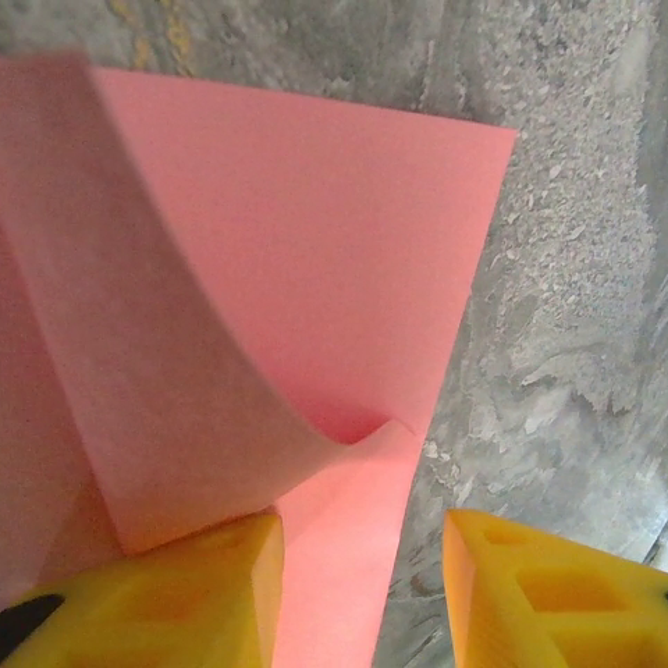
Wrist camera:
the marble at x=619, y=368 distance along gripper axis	0.101 m
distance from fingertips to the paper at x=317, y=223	0.055 m
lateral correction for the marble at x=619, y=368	right
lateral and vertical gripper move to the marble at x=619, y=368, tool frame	right by 0.093 m, down by 0.022 m
